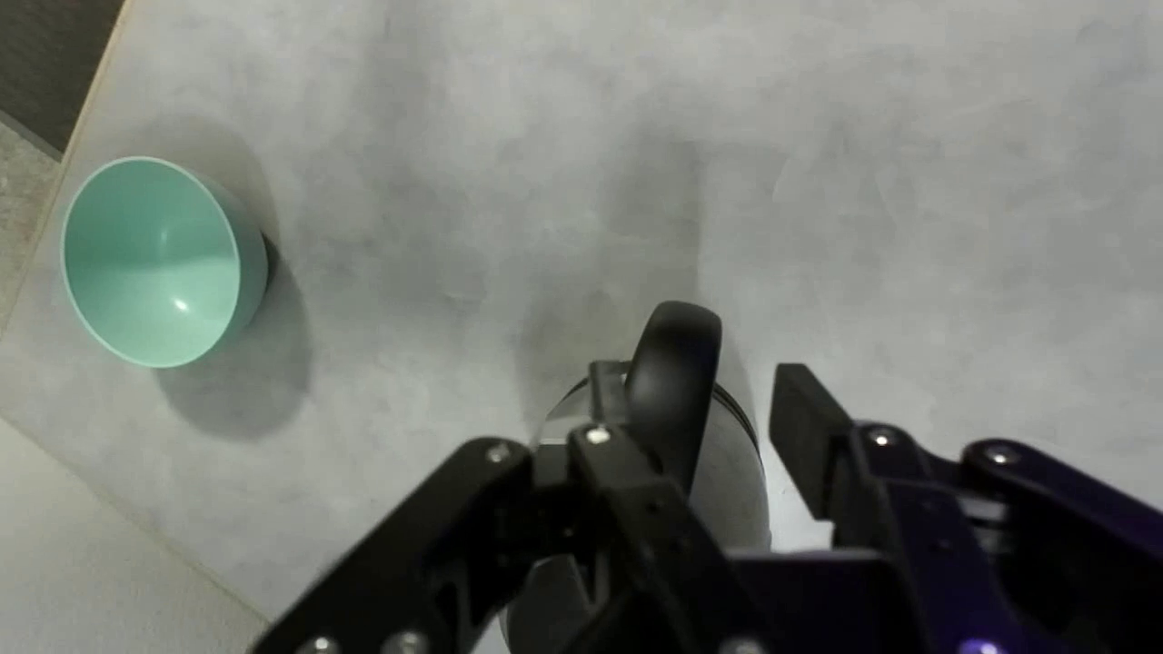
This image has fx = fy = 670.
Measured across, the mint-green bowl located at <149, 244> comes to 159 millimetres.
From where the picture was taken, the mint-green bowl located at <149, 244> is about 543 millimetres away.
